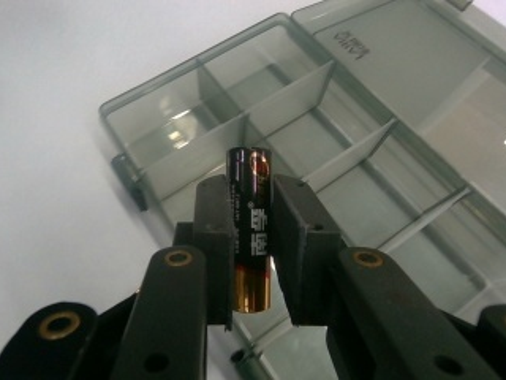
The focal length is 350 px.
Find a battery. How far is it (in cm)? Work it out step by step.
Pixel: (249, 160)
Edges: (249, 148), (249, 312)
Size in the image = 312 − 148 = 164 px
Actual size ≈ 5.1 cm
Distance = focal length × actual size ÷ size in the image = 350 × 5.1 ÷ 164 = 10.9 cm
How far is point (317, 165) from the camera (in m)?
0.215
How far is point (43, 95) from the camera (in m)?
0.245
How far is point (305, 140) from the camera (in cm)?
22.2
